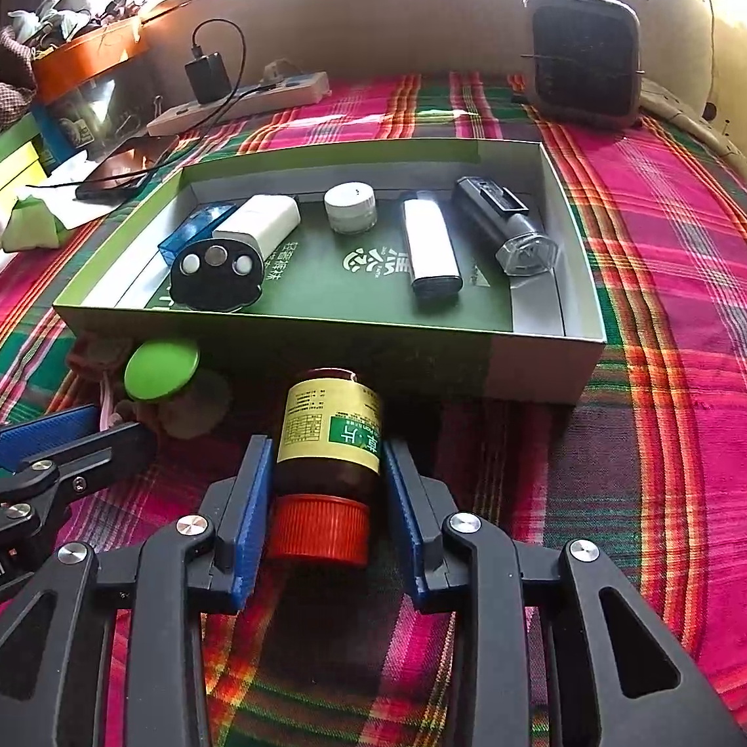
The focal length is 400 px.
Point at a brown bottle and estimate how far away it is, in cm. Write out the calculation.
Position in the image: (326, 469)
Opposite edges: (276, 460), (378, 470)
Size in the image = √((378 - 276)² + (470 - 460)²) = 102 px
True size ≈ 2.8 cm
Distance = focal length × true size / size in the image = 400 × 2.8 / 102 = 11.0 cm
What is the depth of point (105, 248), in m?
0.206
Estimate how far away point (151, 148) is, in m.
0.403
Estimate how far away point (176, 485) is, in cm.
13.9
